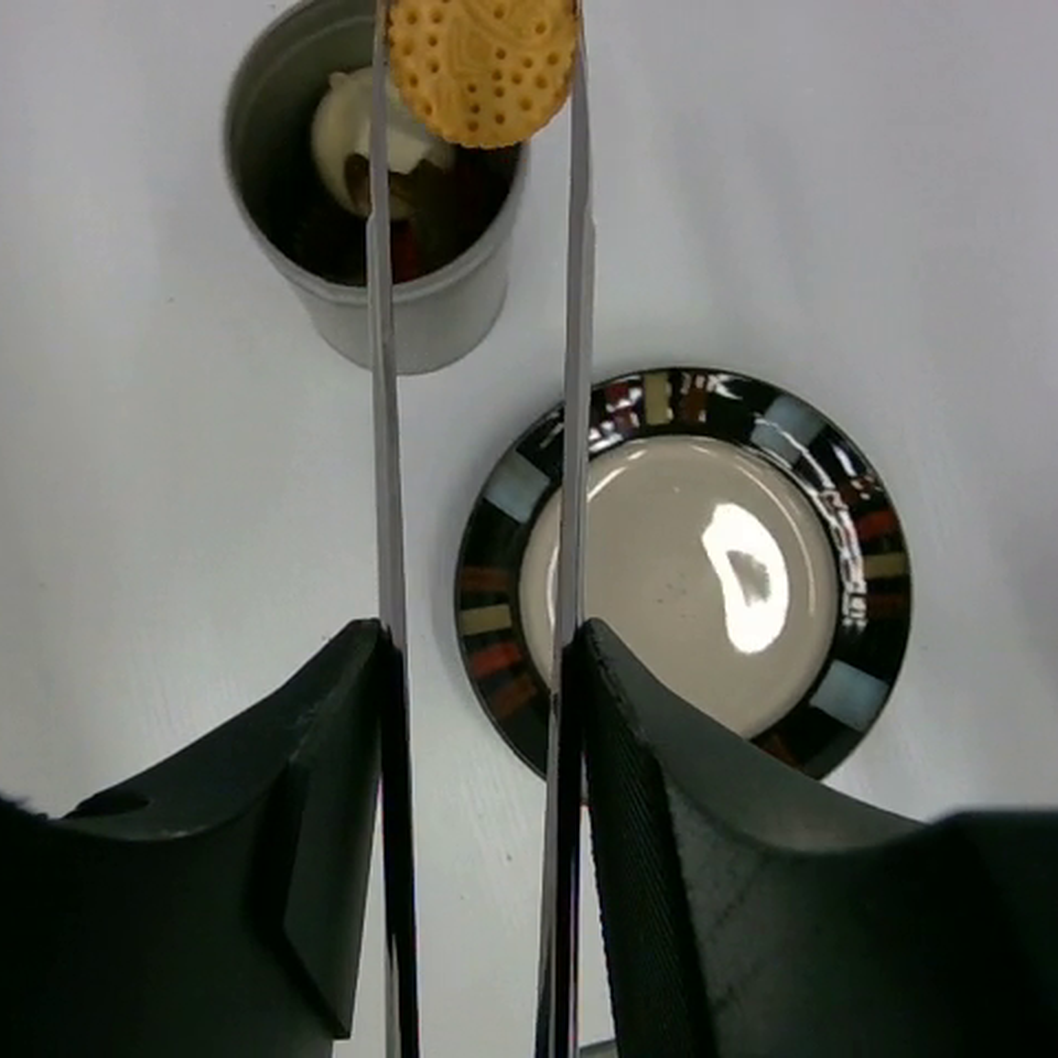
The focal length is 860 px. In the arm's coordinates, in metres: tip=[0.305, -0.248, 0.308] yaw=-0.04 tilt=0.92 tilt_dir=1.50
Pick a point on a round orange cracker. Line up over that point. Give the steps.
Round orange cracker: pixel (483, 67)
Going straight down, the gripper lands at: (464, 595)
Offset right in the image ~ 0.003 m
Offset up in the image ~ 0.130 m
Image right, in the arm's axes = (cos(yaw), sin(yaw)) = (cos(-0.04), sin(-0.04)) = (0.999, -0.040)
Image up, in the arm's axes = (-sin(yaw), cos(yaw)) = (0.040, 0.999)
Move = offset right * image right + offset up * image up = 0.003 * (0.999, -0.040) + 0.130 * (0.040, 0.999) = (0.008, 0.130) m
Goal = tip + move = (0.305, -0.248) + (0.008, 0.130) = (0.313, -0.118) m
Distance to move = sqrt(0.008**2 + 0.130**2) = 0.130 m
Lined up already (within 0.02 m)? 0.130 >= 0.02, so no
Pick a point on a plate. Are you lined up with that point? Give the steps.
Plate: pixel (748, 545)
Going straight down, the gripper lands at: (464, 595)
Offset right in the image ~ 0.142 m
Offset up in the image ~ 0.025 m
Image right, in the arm's axes = (cos(yaw), sin(yaw)) = (cos(-0.04), sin(-0.04)) = (0.999, -0.040)
Image up, in the arm's axes = (-sin(yaw), cos(yaw)) = (0.040, 0.999)
Move = offset right * image right + offset up * image up = 0.142 * (0.999, -0.040) + 0.025 * (0.040, 0.999) = (0.143, 0.019) m
Goal = tip + move = (0.305, -0.248) + (0.143, 0.019) = (0.448, -0.229) m
Distance to move = sqrt(0.143**2 + 0.019**2) = 0.144 m
Lined up (within 0.02 m)? 0.144 >= 0.02, so no
